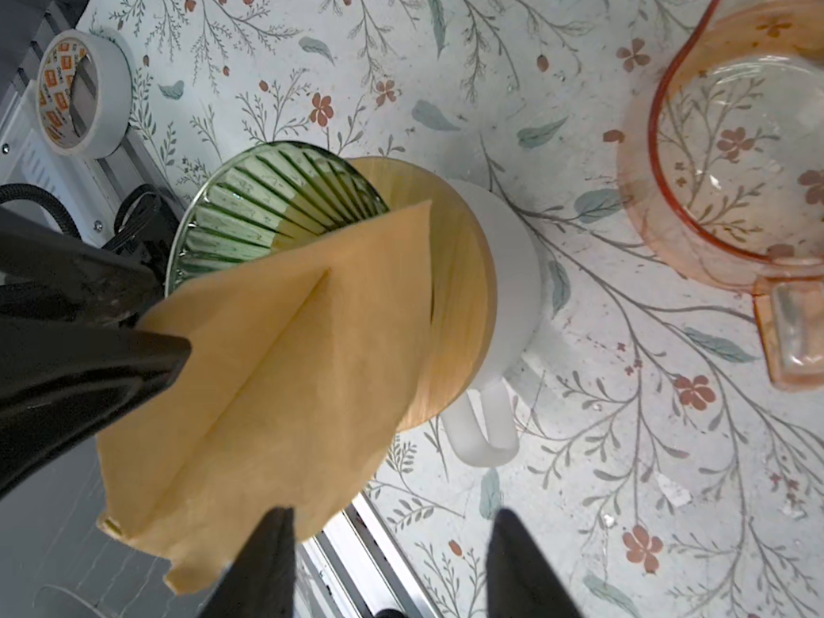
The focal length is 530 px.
**Question:** If a tool sweeps the brown paper coffee filter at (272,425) rightward in the camera image, does the brown paper coffee filter get closer to the white mug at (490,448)?
**Answer:** yes

**Question:** Does a leftward nudge carry the brown paper coffee filter away from the centre or toward the centre of the image?
**Answer:** away from the centre

**Question:** Nudging the white mug sideways with fingers on its left side in the camera's view: toward the gripper or away from the gripper?
**Answer:** away from the gripper

**Question:** Of the statements the white mug is nearer or the brown paper coffee filter is nearer, regarding closeness to the lens, which one is an error?
**Answer:** the white mug is nearer

